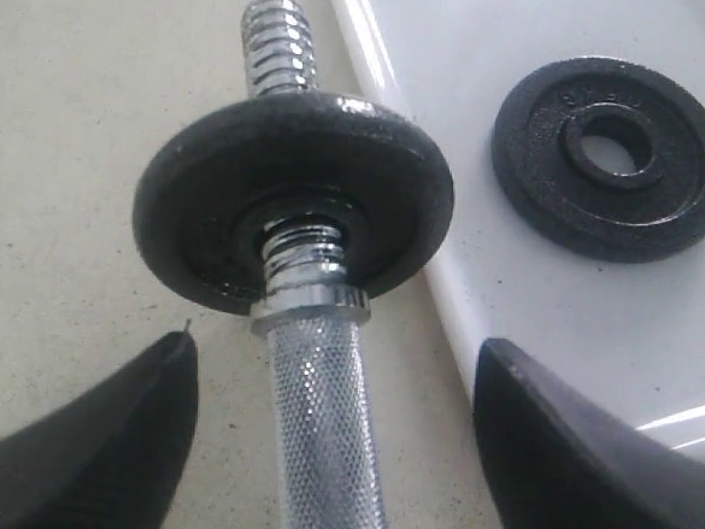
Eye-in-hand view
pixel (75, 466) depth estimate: 76 mm
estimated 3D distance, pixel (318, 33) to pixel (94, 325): 159 mm
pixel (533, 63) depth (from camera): 264 mm
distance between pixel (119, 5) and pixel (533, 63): 192 mm
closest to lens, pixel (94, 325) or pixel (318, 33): pixel (94, 325)
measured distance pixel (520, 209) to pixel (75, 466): 191 mm
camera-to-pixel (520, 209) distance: 232 mm
